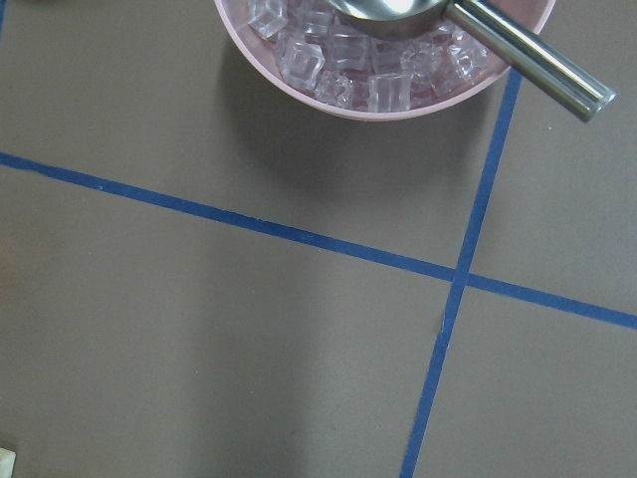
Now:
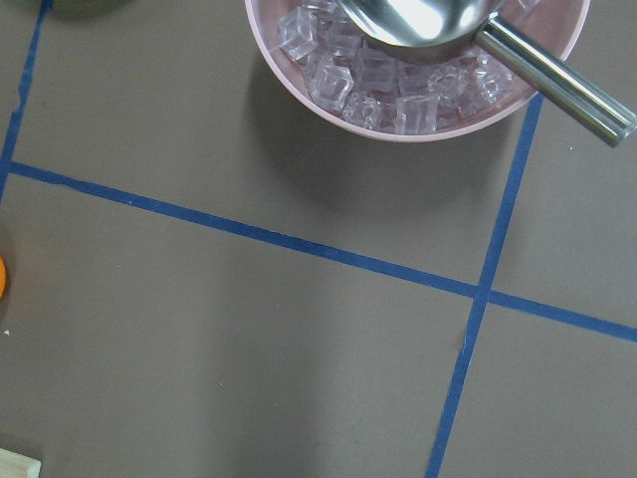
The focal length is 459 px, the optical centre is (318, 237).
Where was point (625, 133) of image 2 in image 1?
[597, 108]
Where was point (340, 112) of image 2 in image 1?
[312, 91]
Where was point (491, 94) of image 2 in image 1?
[465, 71]
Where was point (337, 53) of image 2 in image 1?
[309, 30]
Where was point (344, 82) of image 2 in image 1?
[316, 60]
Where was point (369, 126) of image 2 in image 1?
[342, 105]
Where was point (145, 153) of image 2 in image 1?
[115, 137]
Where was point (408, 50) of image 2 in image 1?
[377, 24]
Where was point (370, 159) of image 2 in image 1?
[346, 141]
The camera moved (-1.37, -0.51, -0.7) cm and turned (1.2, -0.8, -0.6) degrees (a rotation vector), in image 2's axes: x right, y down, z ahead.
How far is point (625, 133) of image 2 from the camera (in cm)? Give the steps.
In image 1: (597, 108)
Lens distortion: small
Corrected for the turn = (597, 108) rotated by (-1.2, 0.8, 0.6) degrees = (606, 120)
Disparity in x = 606 - 625 = -19 px
Pixels from centre = 606 - 318 = 288 px
Depth = (focal length * move right - pixels from centre * move ahead) / disparity = (459 * (-1.37) - 288 * (-0.7)) / (-19) = (-628.83 - (-201.6)) / (-19) = -427.23 / (-19) = 22.5 cm
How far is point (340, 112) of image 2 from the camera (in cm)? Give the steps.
In image 1: (312, 91)
Lens distortion: small
Corrected for the turn = (312, 91) rotated by (-1.2, 0.8, 0.6) degrees = (320, 102)
Disparity in x = 320 - 340 = -20 px
Pixels from centre = 320 - 318 = 2 px
Depth = (focal length * move right - pixels from centre * move ahead) / disparity = (459 * (-1.37) - 2 * (-0.7)) / (-20) = (-628.83 - (-1.4)) / (-20) = -627.43 / (-20) = 31.4 cm
